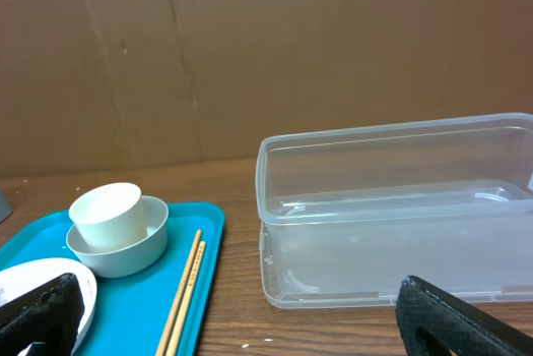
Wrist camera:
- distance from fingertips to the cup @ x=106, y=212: 12 inches
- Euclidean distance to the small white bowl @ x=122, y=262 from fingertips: 12 inches
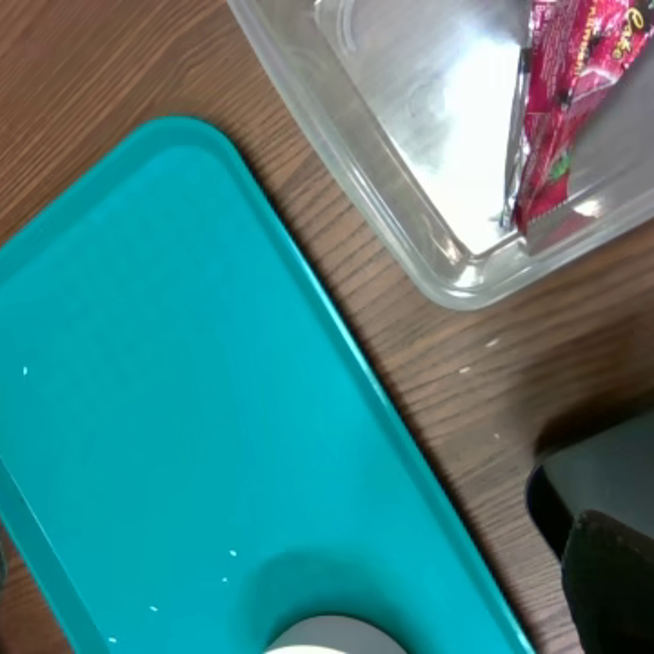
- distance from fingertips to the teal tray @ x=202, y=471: 12 inches
